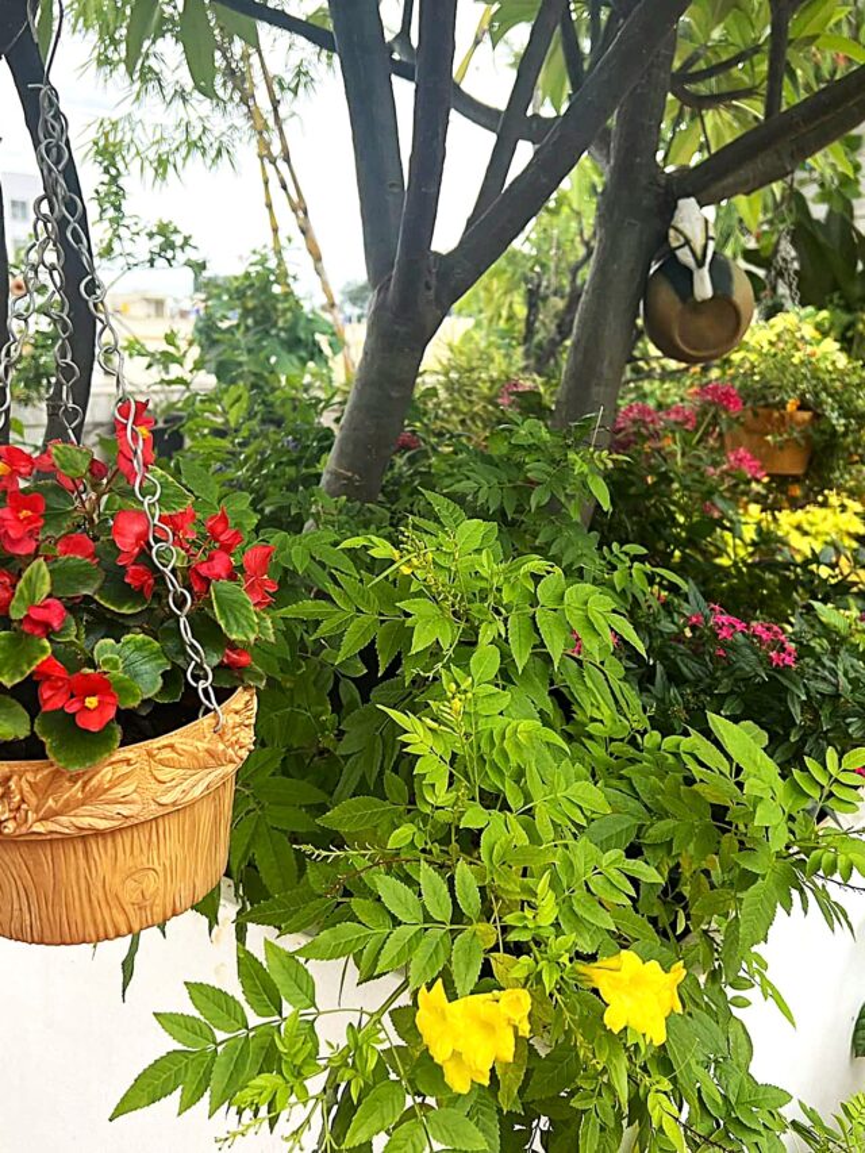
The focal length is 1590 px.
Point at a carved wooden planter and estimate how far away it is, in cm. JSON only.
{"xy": [775, 439], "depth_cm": 377.9}
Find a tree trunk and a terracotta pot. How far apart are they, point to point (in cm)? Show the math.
Tree trunk: pixel (619, 254), depth ≈ 293.8 cm
Terracotta pot: pixel (698, 316), depth ≈ 294.9 cm
Difference in the image plane ≈ 18.5 cm
Depth difference = 294.9 − 293.8 = 1.1 cm
Total distance = √(difference in the image plane² + depth difference²) = √(18.5² + 1.1²) = 18.5 cm
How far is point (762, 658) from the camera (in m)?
2.535
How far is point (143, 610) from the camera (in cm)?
195.3
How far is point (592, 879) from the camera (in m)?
1.924
